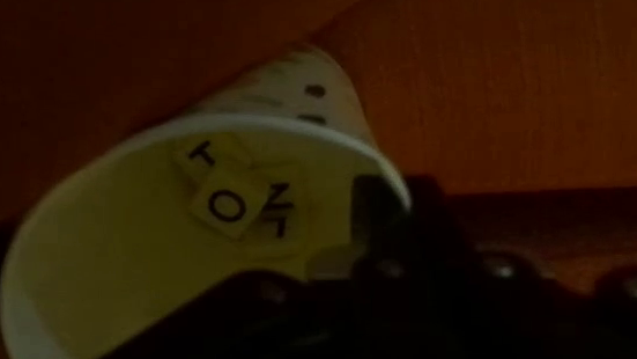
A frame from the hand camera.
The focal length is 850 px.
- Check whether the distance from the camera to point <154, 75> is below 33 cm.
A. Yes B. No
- A
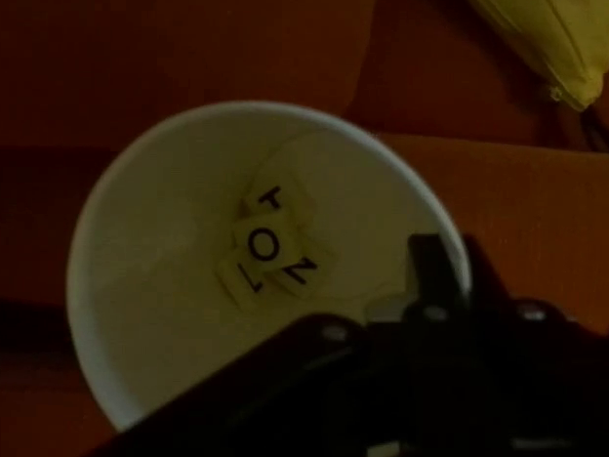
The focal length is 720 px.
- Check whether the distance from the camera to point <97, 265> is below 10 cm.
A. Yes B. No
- B
